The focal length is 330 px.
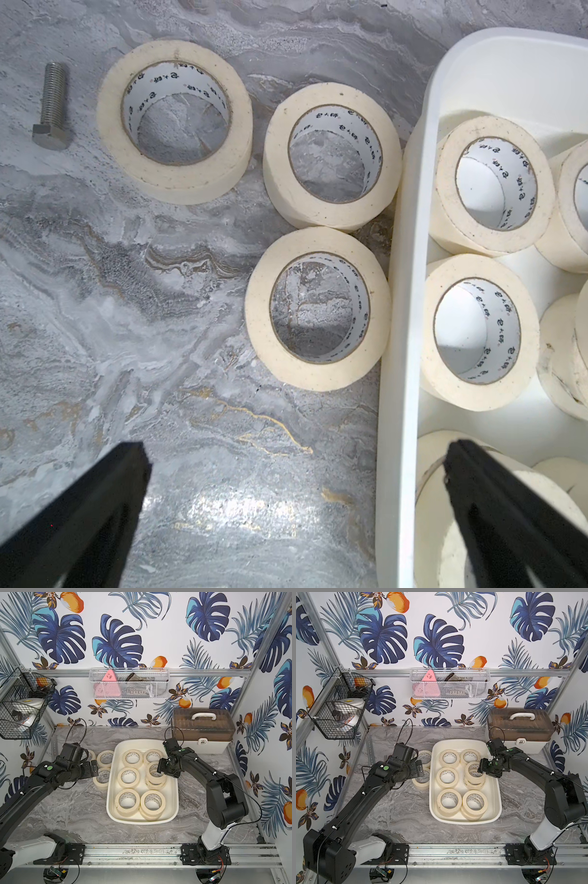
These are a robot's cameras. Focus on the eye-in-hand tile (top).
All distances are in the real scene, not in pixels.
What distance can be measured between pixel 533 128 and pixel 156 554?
482mm

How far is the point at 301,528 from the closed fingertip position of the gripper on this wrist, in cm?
21.5

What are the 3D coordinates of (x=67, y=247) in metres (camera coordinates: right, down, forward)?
(-0.179, -0.035, 0.259)

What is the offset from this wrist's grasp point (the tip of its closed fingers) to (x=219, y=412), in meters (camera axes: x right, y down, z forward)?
(-0.060, 0.042, 0.170)

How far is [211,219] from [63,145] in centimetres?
12.4

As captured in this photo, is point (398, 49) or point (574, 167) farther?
point (398, 49)

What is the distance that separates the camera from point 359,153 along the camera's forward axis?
0.302 meters

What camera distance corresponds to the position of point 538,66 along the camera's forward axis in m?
0.258

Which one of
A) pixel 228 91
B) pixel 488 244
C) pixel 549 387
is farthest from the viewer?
pixel 549 387

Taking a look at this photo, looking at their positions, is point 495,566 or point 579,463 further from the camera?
point 579,463

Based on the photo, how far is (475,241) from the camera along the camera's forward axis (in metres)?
0.272

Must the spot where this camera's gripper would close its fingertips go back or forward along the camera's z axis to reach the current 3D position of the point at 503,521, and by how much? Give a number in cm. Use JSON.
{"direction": "back", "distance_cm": 2.1}

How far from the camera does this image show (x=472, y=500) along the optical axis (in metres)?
0.091

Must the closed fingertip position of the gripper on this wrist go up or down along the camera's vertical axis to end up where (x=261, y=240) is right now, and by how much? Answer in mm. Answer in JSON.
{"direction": "up", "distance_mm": 90}

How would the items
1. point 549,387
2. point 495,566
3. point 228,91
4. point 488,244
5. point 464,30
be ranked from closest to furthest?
point 495,566
point 228,91
point 488,244
point 549,387
point 464,30

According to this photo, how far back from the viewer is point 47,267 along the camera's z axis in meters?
0.256

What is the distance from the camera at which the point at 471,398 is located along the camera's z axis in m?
0.262

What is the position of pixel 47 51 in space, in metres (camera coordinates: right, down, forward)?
(-0.207, -0.191, 0.267)

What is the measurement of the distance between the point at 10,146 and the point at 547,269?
0.490 meters

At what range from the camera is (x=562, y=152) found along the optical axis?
0.308 metres

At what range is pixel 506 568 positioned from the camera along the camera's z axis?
0.081 m

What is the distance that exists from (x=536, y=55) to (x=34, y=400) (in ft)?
1.498

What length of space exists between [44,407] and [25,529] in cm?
22.6

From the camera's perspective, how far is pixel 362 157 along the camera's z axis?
11.85 inches

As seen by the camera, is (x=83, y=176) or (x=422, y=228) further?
(x=83, y=176)

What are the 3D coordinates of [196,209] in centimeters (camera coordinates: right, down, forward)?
(-8.3, -6.8, 27.7)

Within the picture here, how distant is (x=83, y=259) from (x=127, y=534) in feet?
0.734
